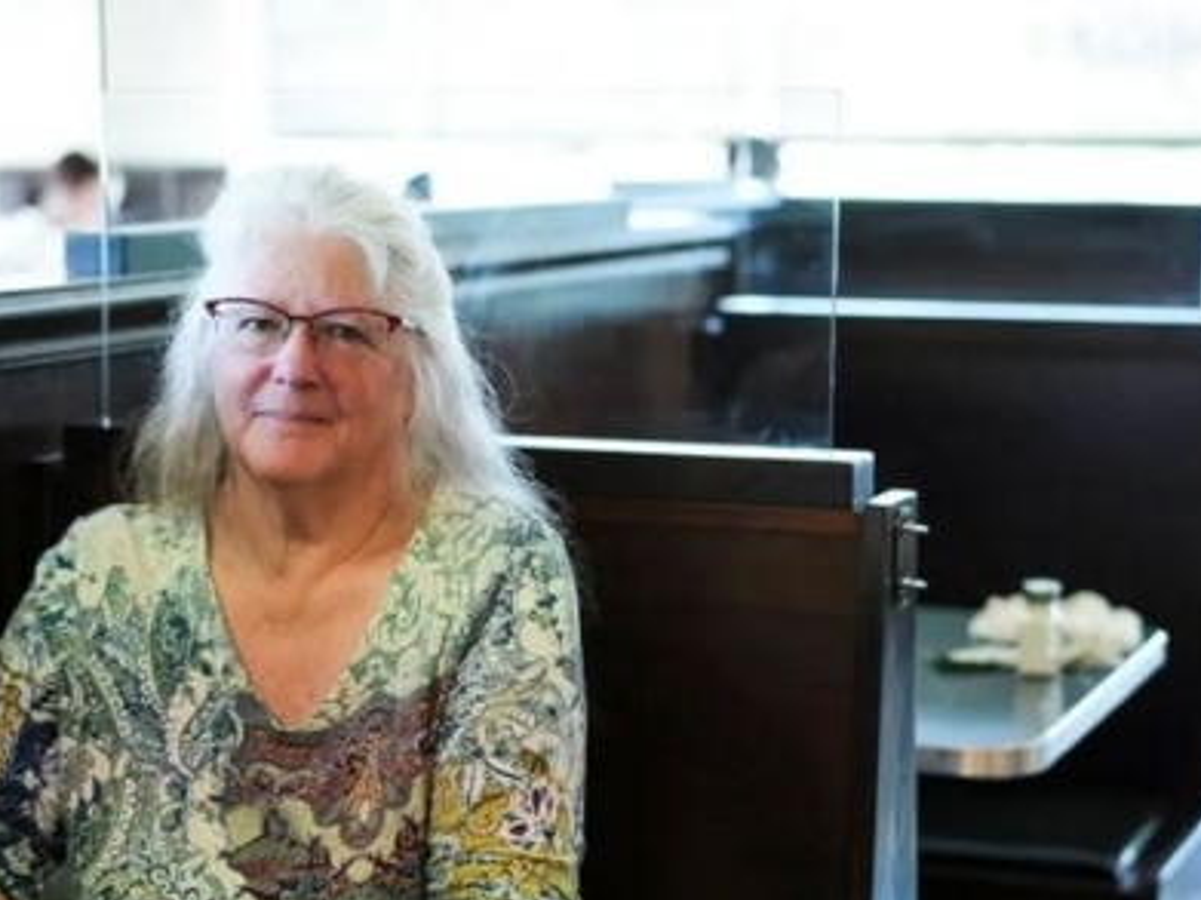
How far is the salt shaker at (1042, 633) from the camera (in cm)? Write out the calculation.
Edge pixels: (1040, 577), (1039, 677)
Real span ≈ 12.9 cm
Span in pixels = sqrt((1040 - 1039)^2 + (677 - 577)^2) = 100 px
Focal length ≈ 2810 px
Depth = focal length * real span / span in pixels = 2810 * 12.9 / 100 = 362.5 cm
